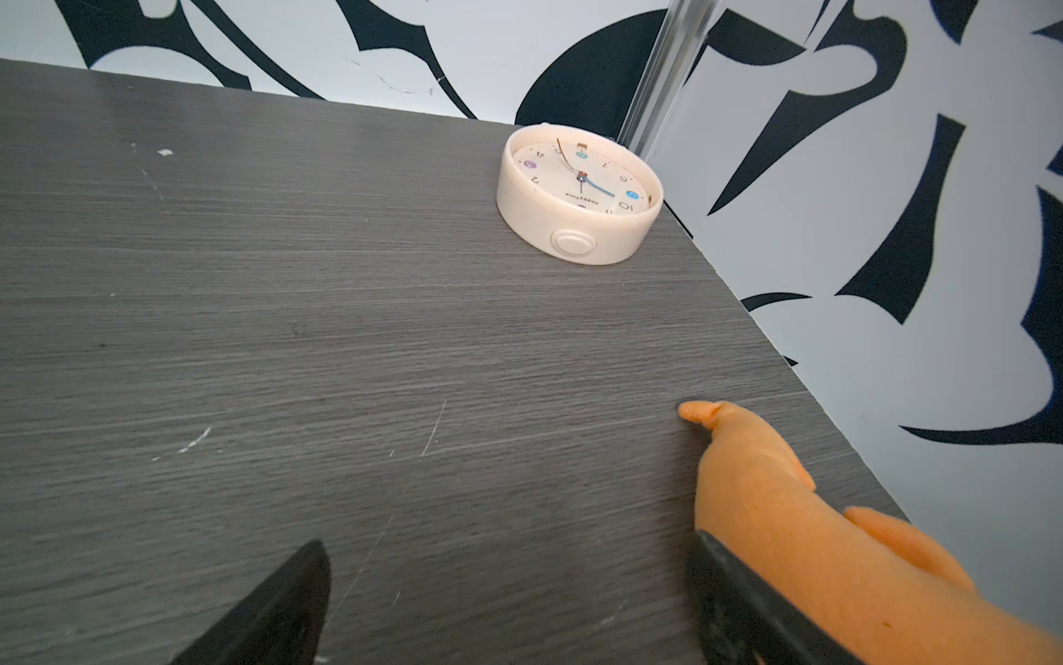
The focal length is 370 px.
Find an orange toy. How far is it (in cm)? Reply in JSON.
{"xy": [858, 569], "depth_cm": 11.2}
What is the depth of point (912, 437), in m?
0.250
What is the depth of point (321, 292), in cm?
20.7
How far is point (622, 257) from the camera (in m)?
0.285
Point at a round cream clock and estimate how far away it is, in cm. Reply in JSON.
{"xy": [581, 197], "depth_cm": 27.3}
